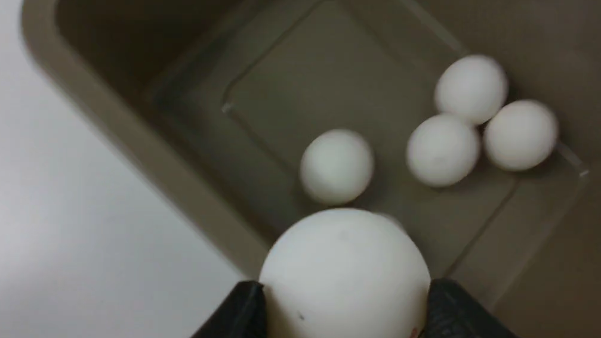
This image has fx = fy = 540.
For this image, determine the depth of the table tennis ball seen at column 345, row 291. Answer in millimetres.
around 108 millimetres

Which has the lower depth value, the point at column 532, row 327 or the point at column 240, row 108?
the point at column 532, row 327

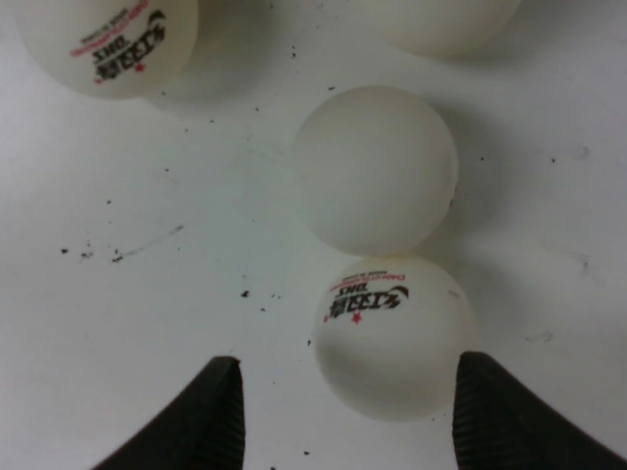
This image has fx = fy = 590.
For this image, determine the depth of the desk seen at column 28, row 195. Answer in millimetres.
around 166 millimetres

Which has the lower depth value, the point at column 501, row 205 or the point at column 225, row 385?
the point at column 225, row 385

